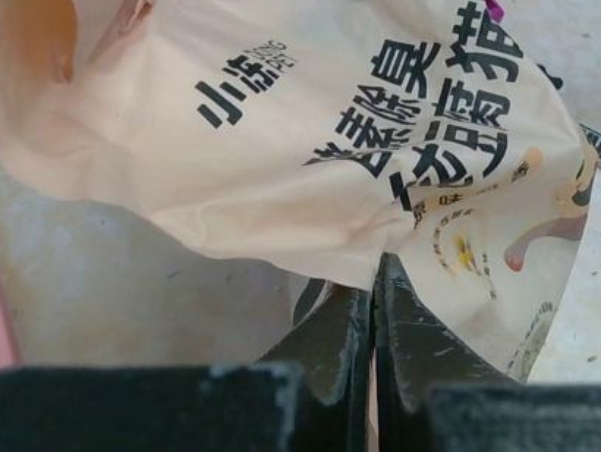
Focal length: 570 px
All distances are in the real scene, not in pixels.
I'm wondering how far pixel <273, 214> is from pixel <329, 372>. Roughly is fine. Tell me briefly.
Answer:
Looks like 0.06 m.
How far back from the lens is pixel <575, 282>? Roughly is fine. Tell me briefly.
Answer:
Approximately 0.32 m.
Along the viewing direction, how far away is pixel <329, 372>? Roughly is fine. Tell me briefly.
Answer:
I'd say 0.08 m.
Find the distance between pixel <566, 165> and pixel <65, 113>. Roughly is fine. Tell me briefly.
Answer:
Roughly 0.15 m in a straight line.
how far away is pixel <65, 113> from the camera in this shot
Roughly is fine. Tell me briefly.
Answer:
About 0.14 m from the camera.
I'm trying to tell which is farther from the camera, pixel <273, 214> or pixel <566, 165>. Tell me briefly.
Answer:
Pixel <566, 165> is further away.
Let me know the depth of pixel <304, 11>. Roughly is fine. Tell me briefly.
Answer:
Approximately 0.20 m.
